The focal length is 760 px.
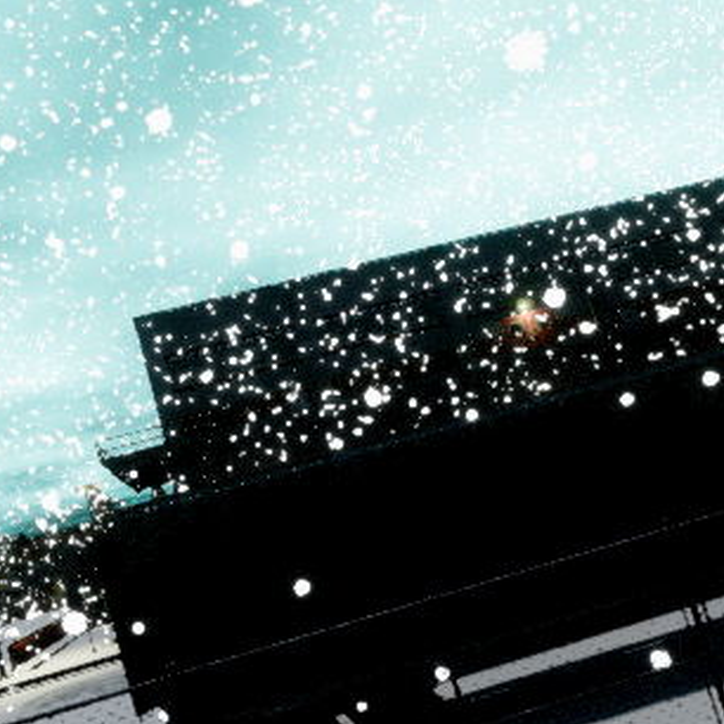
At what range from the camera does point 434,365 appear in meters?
37.6

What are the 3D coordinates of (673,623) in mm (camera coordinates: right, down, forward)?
(5075, 4403, 12845)

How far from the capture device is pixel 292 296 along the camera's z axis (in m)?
40.3

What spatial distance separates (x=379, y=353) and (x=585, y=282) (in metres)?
12.1

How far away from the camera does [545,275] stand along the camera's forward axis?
144 feet

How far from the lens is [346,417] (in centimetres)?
3953

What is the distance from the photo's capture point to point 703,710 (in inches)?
344

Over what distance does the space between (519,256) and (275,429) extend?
1655 cm

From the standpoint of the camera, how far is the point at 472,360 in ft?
136

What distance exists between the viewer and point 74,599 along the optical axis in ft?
136

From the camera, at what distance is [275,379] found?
129ft

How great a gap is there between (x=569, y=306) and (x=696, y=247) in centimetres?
851

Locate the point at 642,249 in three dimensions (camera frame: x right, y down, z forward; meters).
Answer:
(15.20, -5.89, 45.36)

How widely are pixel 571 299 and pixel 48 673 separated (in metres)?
32.6

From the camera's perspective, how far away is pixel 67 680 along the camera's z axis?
22.8m

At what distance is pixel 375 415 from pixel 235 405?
7.30m

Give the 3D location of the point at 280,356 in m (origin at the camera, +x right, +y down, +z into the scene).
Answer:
(-4.48, -0.14, 39.69)
